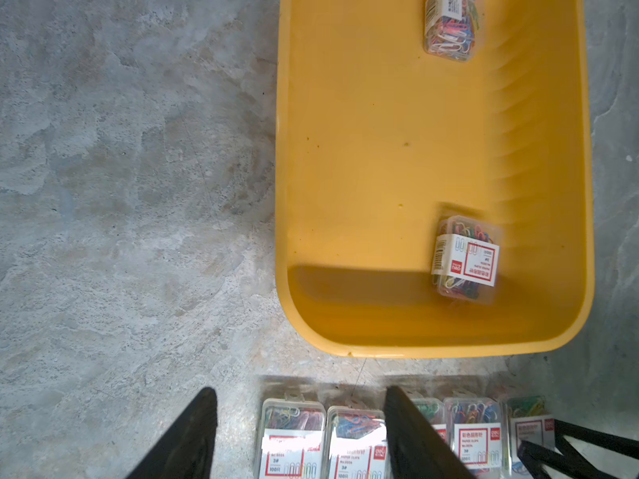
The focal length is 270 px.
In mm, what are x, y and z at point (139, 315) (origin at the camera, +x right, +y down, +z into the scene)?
(-147, 58, 206)

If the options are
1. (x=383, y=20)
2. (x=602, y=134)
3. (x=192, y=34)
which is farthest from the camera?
(x=602, y=134)

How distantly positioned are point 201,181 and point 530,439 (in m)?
0.370

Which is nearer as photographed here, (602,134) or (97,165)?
(97,165)

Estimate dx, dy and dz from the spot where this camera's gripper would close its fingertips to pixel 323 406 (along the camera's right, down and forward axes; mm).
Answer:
(10, 87, 145)

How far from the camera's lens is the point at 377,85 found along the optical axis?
270 mm

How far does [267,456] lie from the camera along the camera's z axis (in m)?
0.201

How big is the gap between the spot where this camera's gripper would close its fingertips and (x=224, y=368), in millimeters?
154

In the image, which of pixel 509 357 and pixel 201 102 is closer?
pixel 201 102

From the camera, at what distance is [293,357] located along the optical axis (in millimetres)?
234

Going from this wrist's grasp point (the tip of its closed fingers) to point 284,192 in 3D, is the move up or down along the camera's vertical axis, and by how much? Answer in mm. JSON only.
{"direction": "up", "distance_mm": 80}

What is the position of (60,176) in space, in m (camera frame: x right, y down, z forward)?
(-0.207, -0.047, 0.200)

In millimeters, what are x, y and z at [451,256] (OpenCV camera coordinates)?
(116, 15, 249)

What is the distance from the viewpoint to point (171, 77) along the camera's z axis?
226 mm

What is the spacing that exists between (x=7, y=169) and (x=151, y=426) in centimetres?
22.0

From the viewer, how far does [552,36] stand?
0.265m

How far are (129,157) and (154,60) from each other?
8.3 centimetres

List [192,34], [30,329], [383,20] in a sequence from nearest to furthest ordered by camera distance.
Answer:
[30,329] < [192,34] < [383,20]

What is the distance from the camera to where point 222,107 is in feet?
0.771

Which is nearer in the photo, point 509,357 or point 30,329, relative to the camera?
point 30,329

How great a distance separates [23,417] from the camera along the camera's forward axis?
7.16 inches

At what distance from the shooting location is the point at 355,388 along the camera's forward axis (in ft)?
0.808

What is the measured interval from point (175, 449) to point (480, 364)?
0.984 feet

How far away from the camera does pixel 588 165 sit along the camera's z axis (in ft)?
0.792

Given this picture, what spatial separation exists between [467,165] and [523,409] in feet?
0.738

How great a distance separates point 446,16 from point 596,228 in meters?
0.270

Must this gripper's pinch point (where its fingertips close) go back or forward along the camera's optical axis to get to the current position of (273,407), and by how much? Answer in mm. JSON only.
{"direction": "forward", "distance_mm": 117}
